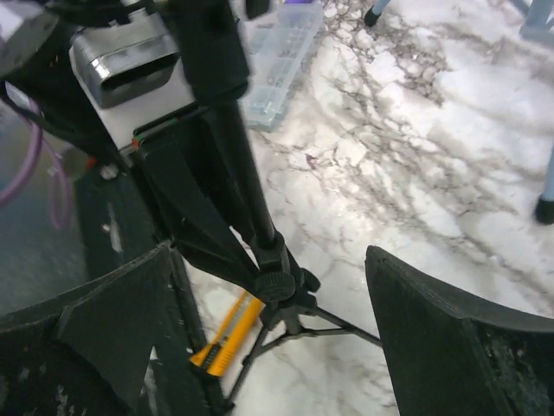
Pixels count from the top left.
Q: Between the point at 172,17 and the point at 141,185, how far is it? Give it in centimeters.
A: Around 13.8 cm, point to point.
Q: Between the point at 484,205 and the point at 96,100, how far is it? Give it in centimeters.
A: Around 35.7 cm, point to point.
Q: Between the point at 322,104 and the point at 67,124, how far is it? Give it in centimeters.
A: Around 32.5 cm, point to point.
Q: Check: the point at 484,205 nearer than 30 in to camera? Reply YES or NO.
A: YES
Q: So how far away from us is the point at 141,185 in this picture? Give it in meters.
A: 0.210 m.
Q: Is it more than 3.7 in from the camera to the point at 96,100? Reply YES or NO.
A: YES
